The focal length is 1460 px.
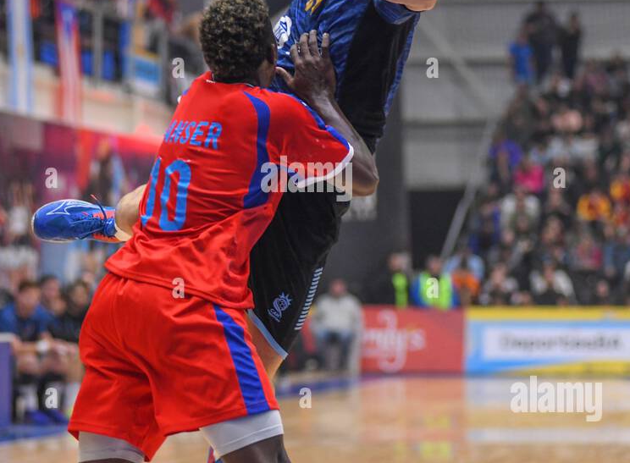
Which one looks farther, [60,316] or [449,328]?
[449,328]

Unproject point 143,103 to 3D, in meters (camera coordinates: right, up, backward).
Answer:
(-2.62, 1.95, -22.25)

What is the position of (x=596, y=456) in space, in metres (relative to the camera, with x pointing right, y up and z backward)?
(2.34, -1.87, -12.16)

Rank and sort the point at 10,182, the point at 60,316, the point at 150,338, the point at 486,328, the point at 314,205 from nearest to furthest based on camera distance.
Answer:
the point at 150,338, the point at 314,205, the point at 60,316, the point at 10,182, the point at 486,328

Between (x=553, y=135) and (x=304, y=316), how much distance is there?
72.8 feet

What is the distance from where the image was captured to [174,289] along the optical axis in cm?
439

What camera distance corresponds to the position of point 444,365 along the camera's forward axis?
24.0 m

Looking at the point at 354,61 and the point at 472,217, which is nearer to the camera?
the point at 354,61

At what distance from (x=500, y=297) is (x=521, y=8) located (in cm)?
905

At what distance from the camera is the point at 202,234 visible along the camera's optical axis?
447 cm

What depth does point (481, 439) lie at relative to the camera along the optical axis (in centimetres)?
1359

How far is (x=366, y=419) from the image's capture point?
1576 cm

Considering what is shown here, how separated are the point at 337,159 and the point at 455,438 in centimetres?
946

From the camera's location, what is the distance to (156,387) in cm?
441

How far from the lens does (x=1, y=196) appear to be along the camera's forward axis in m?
18.0

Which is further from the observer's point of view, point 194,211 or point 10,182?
point 10,182

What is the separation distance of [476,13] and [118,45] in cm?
1102

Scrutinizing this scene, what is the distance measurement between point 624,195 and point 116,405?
853 inches

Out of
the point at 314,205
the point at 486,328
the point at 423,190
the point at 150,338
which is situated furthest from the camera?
the point at 423,190

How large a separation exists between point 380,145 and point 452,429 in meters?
10.1

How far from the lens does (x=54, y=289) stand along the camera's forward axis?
15272 mm

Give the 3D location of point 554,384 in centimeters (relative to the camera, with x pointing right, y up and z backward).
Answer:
(347, -222, -2120)

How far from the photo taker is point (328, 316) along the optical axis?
2364cm
